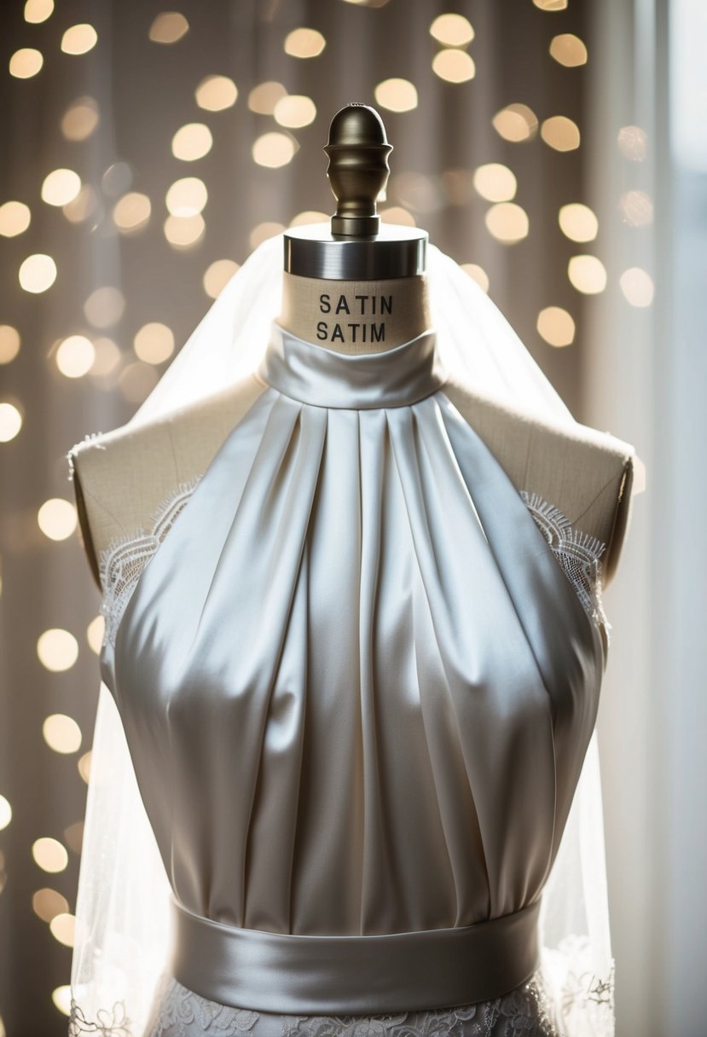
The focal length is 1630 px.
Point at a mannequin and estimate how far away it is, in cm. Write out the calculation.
Position in the image: (350, 321)
Opposite edges: (72, 449), (628, 445)
Size in the image = √((628 - 72)² + (449 - 445)²) = 556 px
Physical size ≈ 39.6 cm
Distance = focal length · physical size / size in the image = 1630 · 39.6 / 556 = 116.1 cm
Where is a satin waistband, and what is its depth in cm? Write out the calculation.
Position in the image: (355, 966)
Opposite edges: (171, 966), (538, 960)
Size in the image = √((538 - 171)² + (966 - 960)²) = 367 px
Physical size ≈ 24.3 cm
Distance = focal length · physical size / size in the image = 1630 · 24.3 / 367 = 107.9 cm
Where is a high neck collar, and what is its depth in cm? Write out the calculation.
Position in the image: (351, 371)
Opposite edges: (258, 367), (447, 375)
Size in the image = √((447 - 258)² + (375 - 367)²) = 189 px
Physical size ≈ 13.2 cm
Distance = focal length · physical size / size in the image = 1630 · 13.2 / 189 = 113.8 cm
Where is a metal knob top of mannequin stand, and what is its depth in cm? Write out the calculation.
Position in the image: (355, 211)
Opposite edges: (352, 280), (359, 104)
Size in the image = √((359 - 352)² + (280 - 104)²) = 176 px
Physical size ≈ 12.1 cm
Distance = focal length · physical size / size in the image = 1630 · 12.1 / 176 = 112.1 cm
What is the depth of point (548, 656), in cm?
109.5
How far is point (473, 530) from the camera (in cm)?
111.6
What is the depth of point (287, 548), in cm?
109.3
